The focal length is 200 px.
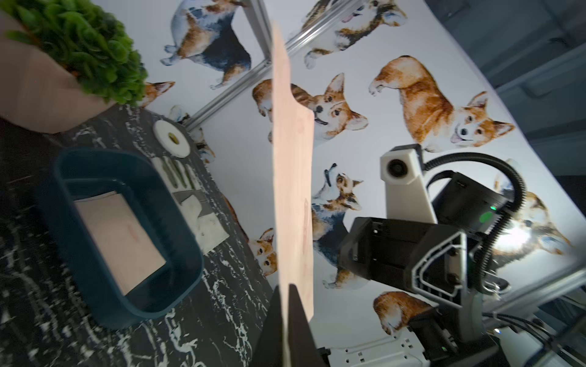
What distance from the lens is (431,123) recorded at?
2.243 feet

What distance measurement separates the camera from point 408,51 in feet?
2.30

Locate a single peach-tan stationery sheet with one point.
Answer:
(293,191)

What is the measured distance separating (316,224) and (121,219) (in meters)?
0.56

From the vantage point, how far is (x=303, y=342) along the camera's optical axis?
0.205 feet

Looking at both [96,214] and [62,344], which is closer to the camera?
[62,344]

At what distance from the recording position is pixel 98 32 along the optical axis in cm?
25.5

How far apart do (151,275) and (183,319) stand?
0.305 ft

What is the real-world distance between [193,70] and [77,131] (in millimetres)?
351

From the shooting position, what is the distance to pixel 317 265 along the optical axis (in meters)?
0.74

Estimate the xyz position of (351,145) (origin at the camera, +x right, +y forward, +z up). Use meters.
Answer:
(0.229, 0.726, 0.112)

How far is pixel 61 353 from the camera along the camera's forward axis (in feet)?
0.70

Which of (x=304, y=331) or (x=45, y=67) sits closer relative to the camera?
(x=304, y=331)

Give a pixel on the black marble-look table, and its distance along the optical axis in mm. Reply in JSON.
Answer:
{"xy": [47, 333], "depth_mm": 212}

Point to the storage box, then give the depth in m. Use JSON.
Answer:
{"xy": [110, 305], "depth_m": 0.240}

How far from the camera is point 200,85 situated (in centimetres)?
68.0

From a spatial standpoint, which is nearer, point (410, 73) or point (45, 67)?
point (45, 67)

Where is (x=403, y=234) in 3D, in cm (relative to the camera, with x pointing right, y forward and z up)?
(13.1, 22.7, -5.7)

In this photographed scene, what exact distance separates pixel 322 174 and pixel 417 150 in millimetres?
516

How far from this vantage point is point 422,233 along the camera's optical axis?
213 mm
